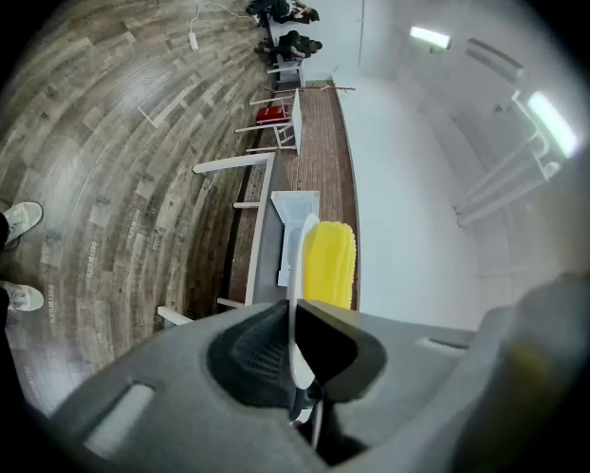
measured depth of the surface at <367, 131> (centimeters): 163
the surface at <340, 140> range from camera (centimeters): 180
range to the corn at <328, 264> (centimeters): 14
the surface at <240, 290> depth from viewpoint (centimeters): 145
farther one between the surface at <265, 101> and the surface at <272, 186>: surface at <265, 101>
measured depth of the surface at <231, 162> (centimeters): 90
range to the surface at <243, 262> (centimeters): 152
estimated 3D distance, the corn at <328, 264> to the surface at <265, 101> (centimeters): 256
